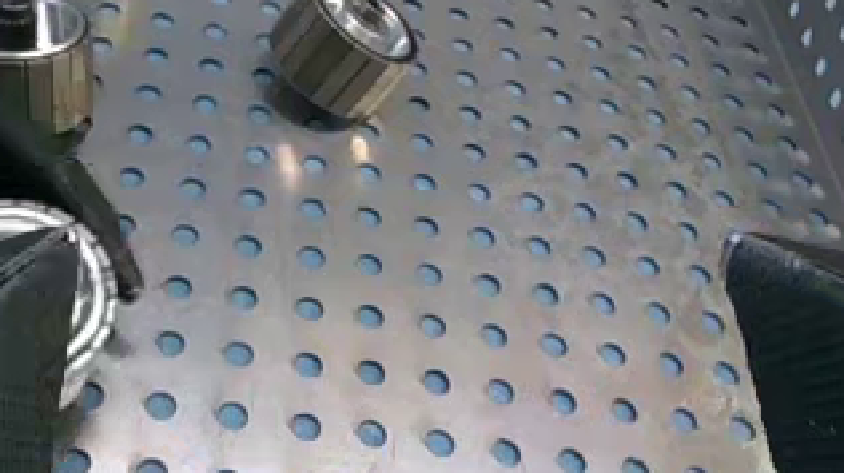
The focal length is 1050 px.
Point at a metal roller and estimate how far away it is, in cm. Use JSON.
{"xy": [340, 44], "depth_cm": 26.7}
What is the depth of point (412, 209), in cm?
26.9
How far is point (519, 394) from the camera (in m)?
0.24
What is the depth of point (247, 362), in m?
0.23
